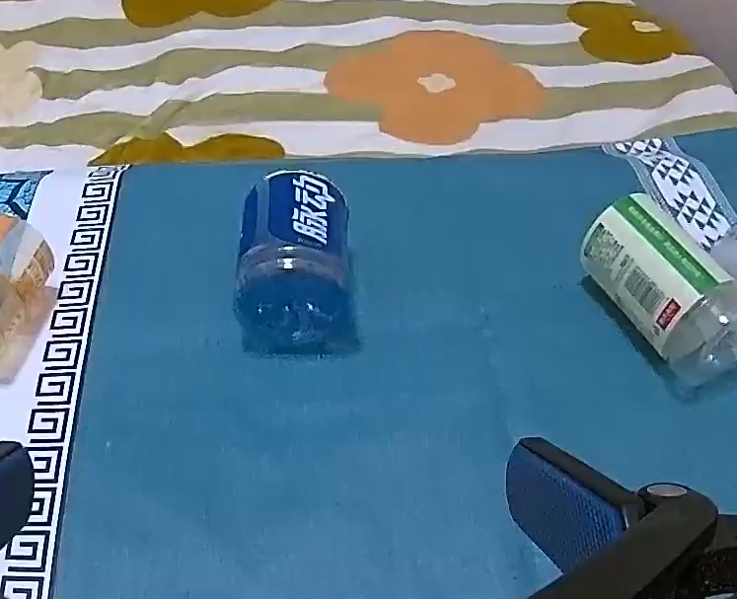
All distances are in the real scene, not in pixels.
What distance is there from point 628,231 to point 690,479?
14.3 cm

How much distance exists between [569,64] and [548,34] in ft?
0.335

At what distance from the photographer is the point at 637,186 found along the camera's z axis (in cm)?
53.2

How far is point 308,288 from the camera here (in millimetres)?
377

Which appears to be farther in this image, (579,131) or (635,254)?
(579,131)

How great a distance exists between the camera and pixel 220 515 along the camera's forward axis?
1.101 feet

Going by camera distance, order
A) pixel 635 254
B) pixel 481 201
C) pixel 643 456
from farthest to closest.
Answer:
pixel 481 201 > pixel 635 254 > pixel 643 456

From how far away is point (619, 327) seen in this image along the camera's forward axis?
43.2 centimetres

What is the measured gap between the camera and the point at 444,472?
360 mm

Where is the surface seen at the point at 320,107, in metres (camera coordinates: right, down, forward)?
(-0.059, -0.245, 0.916)

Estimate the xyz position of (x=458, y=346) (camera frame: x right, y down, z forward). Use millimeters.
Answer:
(51, 27, 417)

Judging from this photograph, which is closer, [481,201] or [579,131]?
[481,201]

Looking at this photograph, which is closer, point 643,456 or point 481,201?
point 643,456

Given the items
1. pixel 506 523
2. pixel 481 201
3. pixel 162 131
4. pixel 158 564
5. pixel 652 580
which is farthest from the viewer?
pixel 162 131

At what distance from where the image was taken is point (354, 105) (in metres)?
0.924

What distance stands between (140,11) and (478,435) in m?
0.976

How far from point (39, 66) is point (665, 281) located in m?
0.958

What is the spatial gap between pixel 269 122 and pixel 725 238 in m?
0.608

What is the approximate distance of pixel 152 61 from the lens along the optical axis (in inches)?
38.96

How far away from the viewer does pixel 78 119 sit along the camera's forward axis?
2.969ft

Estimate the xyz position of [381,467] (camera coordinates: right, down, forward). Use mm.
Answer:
(7, 83, 360)

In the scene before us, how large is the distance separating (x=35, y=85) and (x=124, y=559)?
86.3 centimetres

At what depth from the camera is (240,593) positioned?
1.012 ft
